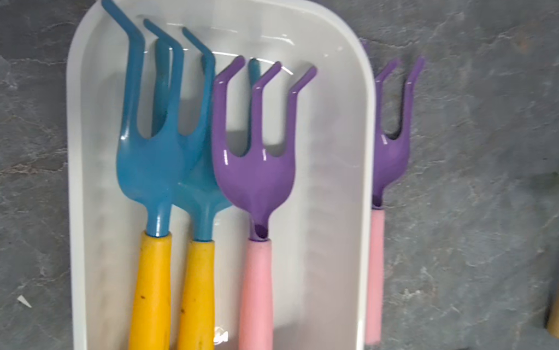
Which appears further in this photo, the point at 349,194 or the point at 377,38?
the point at 377,38

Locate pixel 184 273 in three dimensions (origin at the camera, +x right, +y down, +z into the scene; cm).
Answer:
(-6.5, 6.3, 24.7)

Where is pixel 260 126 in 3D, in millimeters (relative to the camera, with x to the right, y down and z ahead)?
(-12, -30, 246)

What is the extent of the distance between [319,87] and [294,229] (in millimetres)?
98

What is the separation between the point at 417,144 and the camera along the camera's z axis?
320 mm

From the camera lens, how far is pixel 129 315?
23.4cm

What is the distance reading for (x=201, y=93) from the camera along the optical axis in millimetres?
245

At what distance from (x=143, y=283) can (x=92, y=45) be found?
0.121m

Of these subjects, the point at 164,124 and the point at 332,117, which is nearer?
the point at 164,124

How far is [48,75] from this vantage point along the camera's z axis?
214 millimetres

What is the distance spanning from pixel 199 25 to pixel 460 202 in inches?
10.53

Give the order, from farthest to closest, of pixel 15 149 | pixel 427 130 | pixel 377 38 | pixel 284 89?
pixel 427 130, pixel 377 38, pixel 284 89, pixel 15 149

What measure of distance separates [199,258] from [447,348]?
0.262m

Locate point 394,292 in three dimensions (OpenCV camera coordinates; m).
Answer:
(0.100, 0.096, 0.319)

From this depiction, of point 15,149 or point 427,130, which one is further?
point 427,130

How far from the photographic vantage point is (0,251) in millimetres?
209

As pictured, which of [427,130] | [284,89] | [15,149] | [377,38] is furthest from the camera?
[427,130]

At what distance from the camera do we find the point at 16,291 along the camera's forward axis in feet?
0.697

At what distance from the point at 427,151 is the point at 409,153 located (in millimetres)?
20

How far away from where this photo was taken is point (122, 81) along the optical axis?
0.735ft

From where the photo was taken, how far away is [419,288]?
33.0 cm

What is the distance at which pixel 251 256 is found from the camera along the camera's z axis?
243mm

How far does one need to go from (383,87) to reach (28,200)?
26.1 cm
